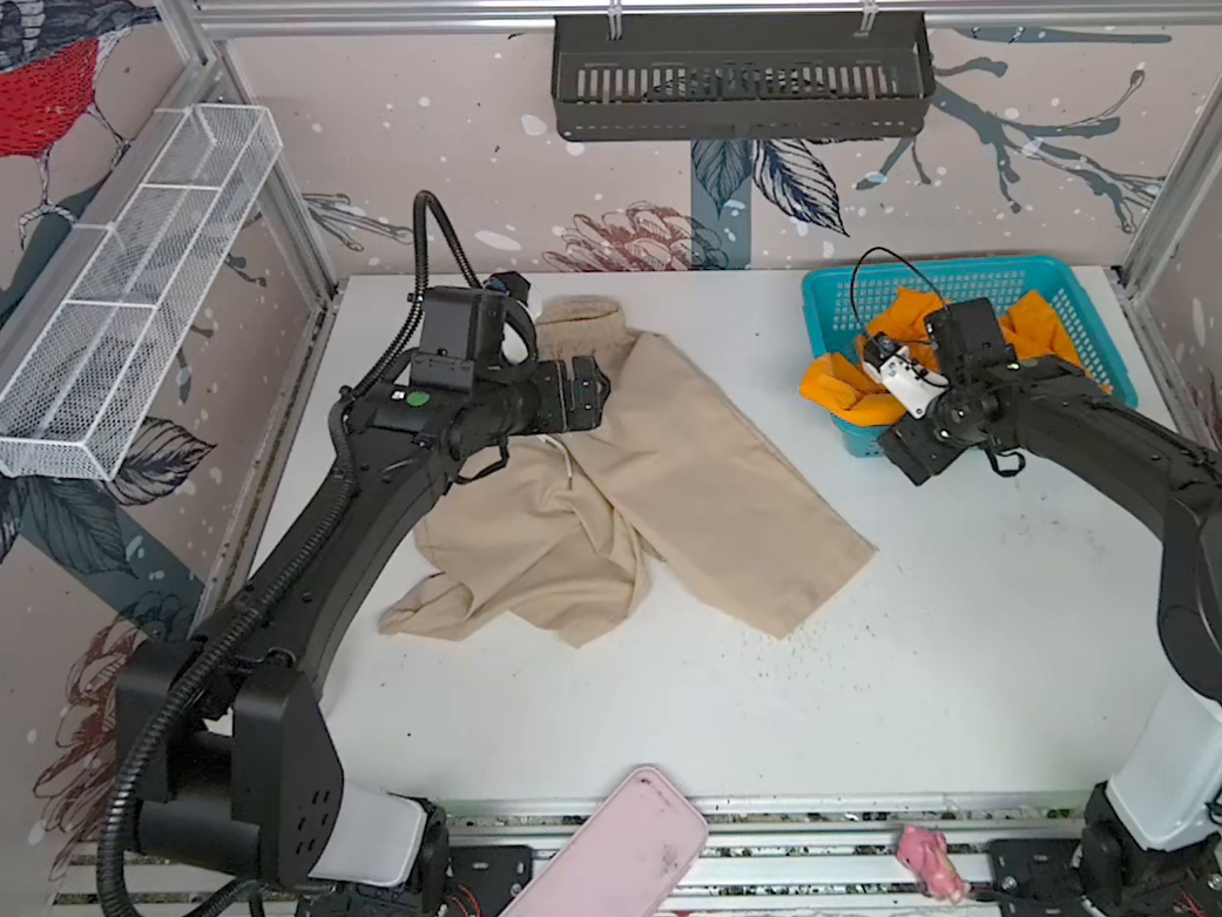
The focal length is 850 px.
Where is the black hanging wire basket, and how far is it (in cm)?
(611, 85), 95.1 cm
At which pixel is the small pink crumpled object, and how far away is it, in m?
(925, 853), 0.733 m
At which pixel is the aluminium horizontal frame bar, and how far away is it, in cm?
(754, 9), 95.5 cm
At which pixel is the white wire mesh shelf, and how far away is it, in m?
(68, 404), 0.706 m
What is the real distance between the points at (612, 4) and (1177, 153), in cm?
75.0
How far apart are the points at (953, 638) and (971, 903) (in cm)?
23.7
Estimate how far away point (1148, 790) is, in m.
0.62
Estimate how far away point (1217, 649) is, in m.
0.49
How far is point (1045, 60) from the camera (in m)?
1.02
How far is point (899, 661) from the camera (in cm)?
88.2
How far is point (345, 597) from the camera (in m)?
0.49
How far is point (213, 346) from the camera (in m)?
1.00
